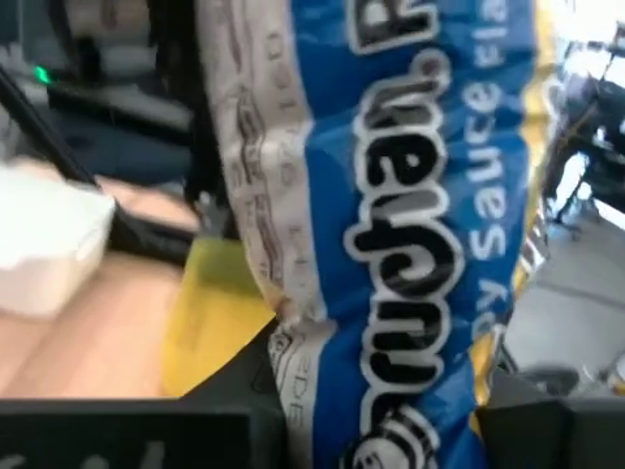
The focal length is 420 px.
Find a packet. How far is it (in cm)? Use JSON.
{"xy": [378, 110], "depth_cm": 5.7}
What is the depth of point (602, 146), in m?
3.982
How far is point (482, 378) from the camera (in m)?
0.061
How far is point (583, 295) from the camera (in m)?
3.081
